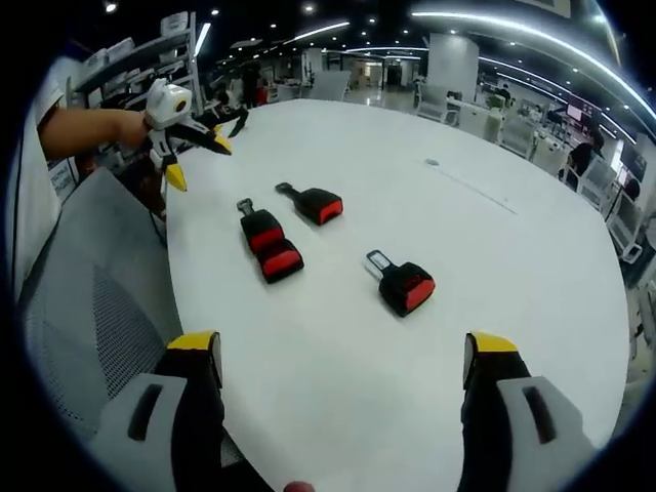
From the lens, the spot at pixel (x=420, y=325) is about 0.211m away.
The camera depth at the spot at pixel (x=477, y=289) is 0.240m.
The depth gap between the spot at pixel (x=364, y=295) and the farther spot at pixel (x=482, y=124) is 1.833m.
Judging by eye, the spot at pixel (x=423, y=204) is 0.385m from the camera.
